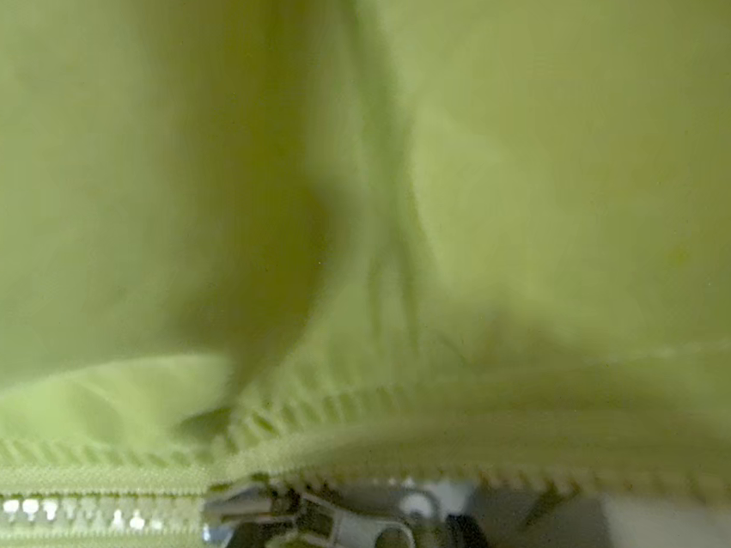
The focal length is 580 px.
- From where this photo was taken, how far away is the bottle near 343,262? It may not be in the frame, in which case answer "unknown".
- unknown
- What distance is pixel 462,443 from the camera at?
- about 8.1 cm
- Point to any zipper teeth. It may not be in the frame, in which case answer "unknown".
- 10,515
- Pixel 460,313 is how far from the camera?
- about 7.8 cm
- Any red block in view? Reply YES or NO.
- NO
